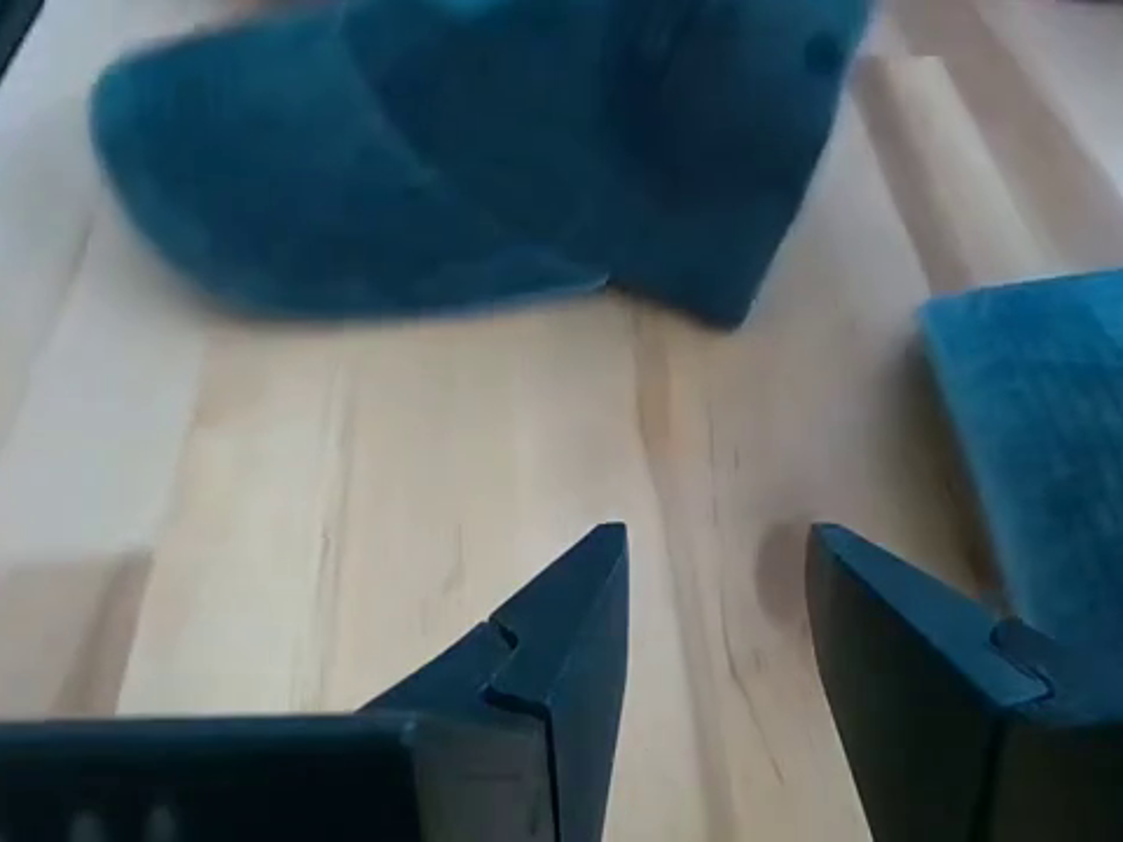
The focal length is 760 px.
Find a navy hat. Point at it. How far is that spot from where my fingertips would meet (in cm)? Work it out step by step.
Where the fingertips would meet: pixel (724, 551), depth ≈ 10.9 cm
Navy hat: pixel (387, 155), depth ≈ 20.7 cm
Forward = object depth - fingertip depth = 20.7 - 10.9 = 9.8 cm
Right of the fingertips ≈ -8.3 cm
Down from the fingertips ≈ -9.2 cm
Total distance = √(forward² + right² + down²) = √(9.8² + (-8.3)² + (-9.2)²) = 15.8 cm
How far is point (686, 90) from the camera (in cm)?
19.0
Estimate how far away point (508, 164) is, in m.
0.206
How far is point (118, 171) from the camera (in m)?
0.207
